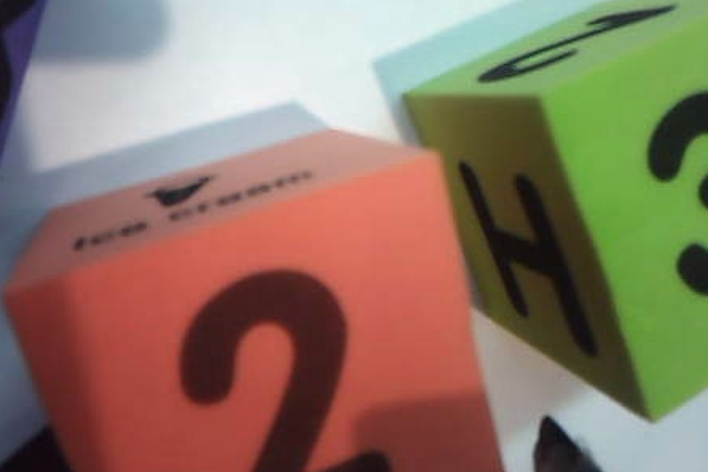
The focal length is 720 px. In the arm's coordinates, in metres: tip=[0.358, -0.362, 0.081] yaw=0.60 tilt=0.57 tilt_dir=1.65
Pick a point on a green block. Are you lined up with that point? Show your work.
Green block: at (651, 217)
Going straight down, the gripper lands at: (306, 443)
Offset right in the picture ≈ 0.043 m
Offset up in the picture ≈ 0.031 m
Picture right, in the arm's axes = (cos(yaw), sin(yaw)) = (cos(0.60), sin(0.60)) = (0.825, 0.565)
Picture up, in the arm's axes = (-sin(yaw), cos(yaw)) = (-0.565, 0.825)
Move = offset right · picture right + offset up · picture up = 0.043 · (0.825, 0.565) + 0.031 · (-0.565, 0.825) = (0.018, 0.050) m
New position = tip + move = (0.358, -0.362) + (0.018, 0.050) = (0.376, -0.312) m
Length of the move = √(0.018² + 0.050²) = 0.053 m
Lined up (within 0.02 m)? 0.053 ≥ 0.02, so no
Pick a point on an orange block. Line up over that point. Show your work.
Orange block: at (260, 361)
Going straight down, the gripper lands at: (306, 443)
Offset right in the picture ≈ -0.009 m
Offset up in the picture ≈ 0.016 m
Picture right, in the arm's axes = (cos(yaw), sin(yaw)) = (cos(0.60), sin(0.60)) = (0.825, 0.565)
Picture up, in the arm's axes = (-sin(yaw), cos(yaw)) = (-0.565, 0.825)
Move = offset right · picture right + offset up · picture up = -0.009 · (0.825, 0.565) + 0.016 · (-0.565, 0.825) = (-0.016, 0.008) m
New position = tip + move = (0.358, -0.362) + (-0.016, 0.008) = (0.342, -0.354) m
Length of the move = √((-0.016)² + 0.008²) = 0.018 m
Already lined up (within 0.02 m)? 0.018 < 0.02, so yes
